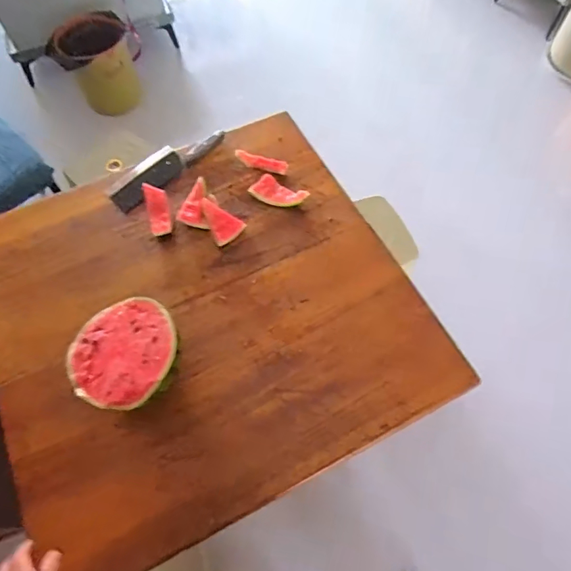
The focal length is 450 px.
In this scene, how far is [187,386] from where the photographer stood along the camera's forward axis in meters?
0.779

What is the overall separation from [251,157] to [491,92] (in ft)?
5.752

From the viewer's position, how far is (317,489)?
1.501 m

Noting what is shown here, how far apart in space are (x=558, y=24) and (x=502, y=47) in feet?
1.177

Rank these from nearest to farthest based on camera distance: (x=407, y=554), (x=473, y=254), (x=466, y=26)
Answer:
(x=407, y=554)
(x=466, y=26)
(x=473, y=254)

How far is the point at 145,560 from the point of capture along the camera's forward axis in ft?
2.177

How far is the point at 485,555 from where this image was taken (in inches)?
53.39

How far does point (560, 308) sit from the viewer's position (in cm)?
212.4

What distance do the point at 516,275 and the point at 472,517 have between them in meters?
1.331

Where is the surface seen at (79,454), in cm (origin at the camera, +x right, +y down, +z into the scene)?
(-32.7, 26.9, 71.2)

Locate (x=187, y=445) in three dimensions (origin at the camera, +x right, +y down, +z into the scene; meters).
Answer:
(-0.162, 0.265, 0.744)

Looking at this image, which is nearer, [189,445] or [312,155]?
[189,445]

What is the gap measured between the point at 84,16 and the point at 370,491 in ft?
6.320

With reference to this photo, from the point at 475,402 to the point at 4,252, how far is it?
7.281 ft

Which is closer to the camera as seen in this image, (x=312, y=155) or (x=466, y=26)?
(x=312, y=155)

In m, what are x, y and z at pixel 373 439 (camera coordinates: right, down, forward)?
(0.145, 0.252, 0.735)

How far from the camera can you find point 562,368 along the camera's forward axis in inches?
82.34

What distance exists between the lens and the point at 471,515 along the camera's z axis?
139.0 centimetres

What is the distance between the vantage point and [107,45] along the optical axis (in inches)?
60.04

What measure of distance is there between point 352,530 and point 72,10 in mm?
2062

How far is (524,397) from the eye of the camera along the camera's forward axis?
2.205 meters

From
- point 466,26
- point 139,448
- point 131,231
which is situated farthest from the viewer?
point 466,26

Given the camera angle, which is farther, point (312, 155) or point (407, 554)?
point (407, 554)
